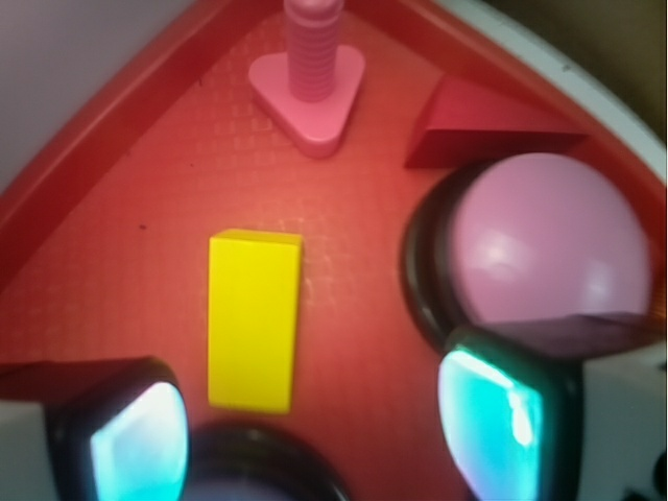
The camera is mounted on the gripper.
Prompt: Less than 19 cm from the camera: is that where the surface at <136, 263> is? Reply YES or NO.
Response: YES

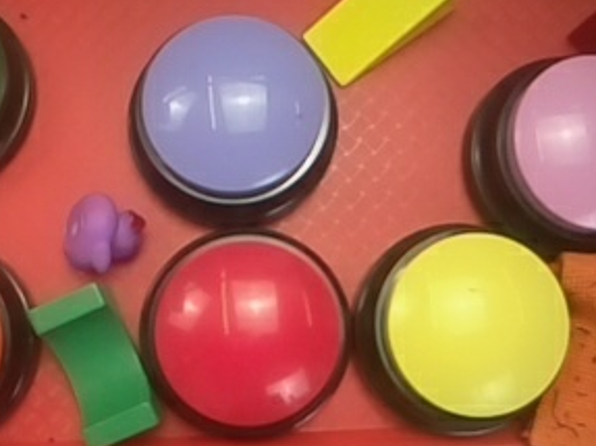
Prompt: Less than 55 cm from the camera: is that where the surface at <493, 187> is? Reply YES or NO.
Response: YES

